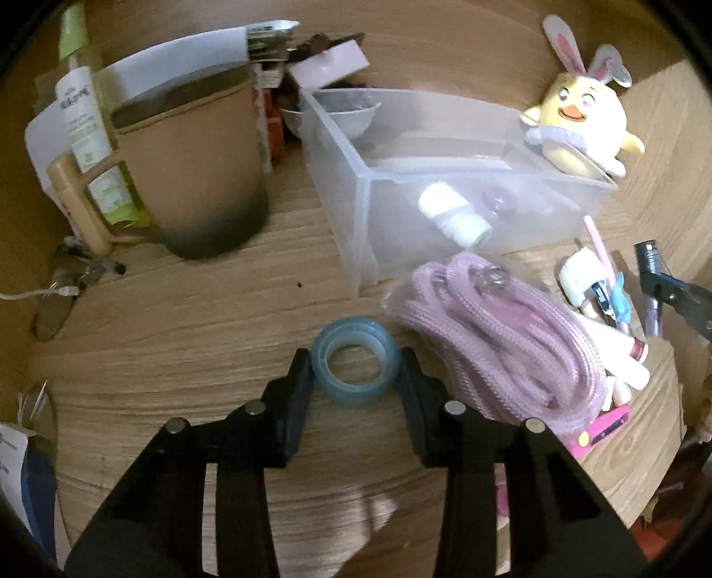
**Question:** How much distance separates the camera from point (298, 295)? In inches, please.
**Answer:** 6.1 inches

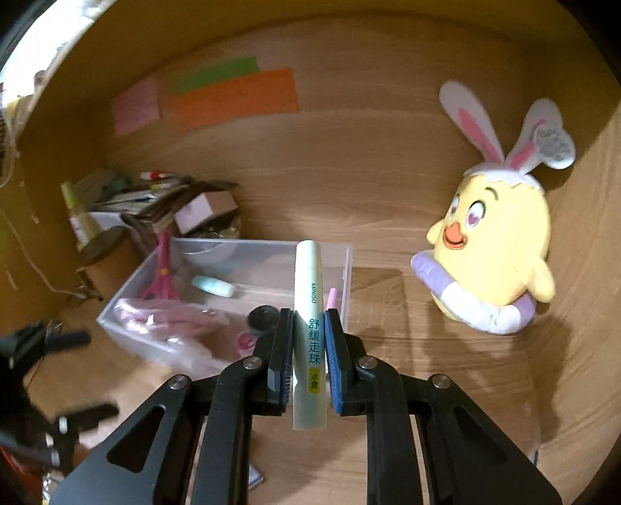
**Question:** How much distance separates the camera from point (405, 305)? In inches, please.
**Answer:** 10.8 inches

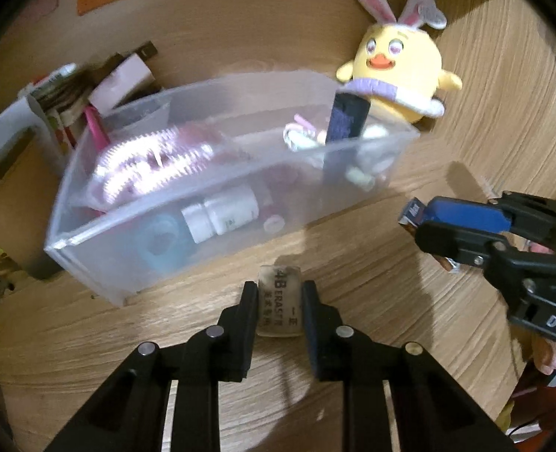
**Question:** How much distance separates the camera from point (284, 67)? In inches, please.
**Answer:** 11.8 inches

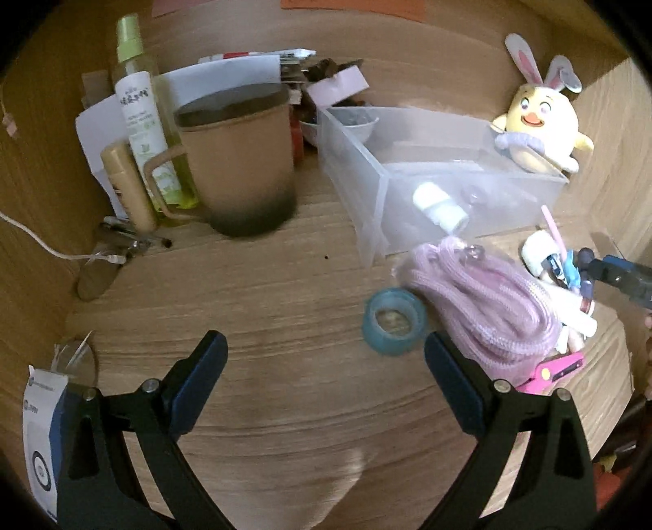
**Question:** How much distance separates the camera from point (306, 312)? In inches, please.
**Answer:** 6.4 inches

